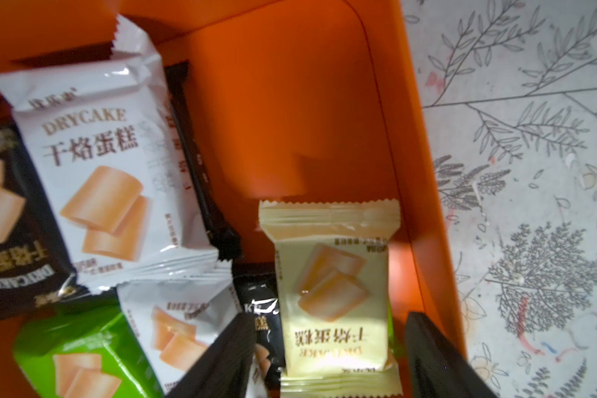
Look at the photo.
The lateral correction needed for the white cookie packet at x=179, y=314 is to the left.
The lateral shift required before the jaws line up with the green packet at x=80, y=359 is 10.7 centimetres left.
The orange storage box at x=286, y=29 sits 11.3 centimetres from the gripper's fingertips.
